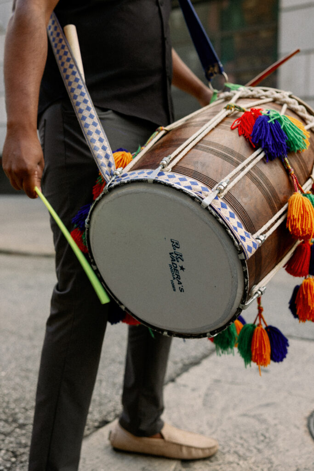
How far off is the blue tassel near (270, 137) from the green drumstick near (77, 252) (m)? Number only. 0.5
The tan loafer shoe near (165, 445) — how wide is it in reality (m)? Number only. 0.1
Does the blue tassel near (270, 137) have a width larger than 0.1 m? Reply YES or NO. NO
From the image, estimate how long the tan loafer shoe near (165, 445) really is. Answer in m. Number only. 0.3
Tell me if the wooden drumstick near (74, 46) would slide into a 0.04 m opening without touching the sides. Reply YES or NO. YES
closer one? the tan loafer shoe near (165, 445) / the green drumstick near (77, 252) green drumstick
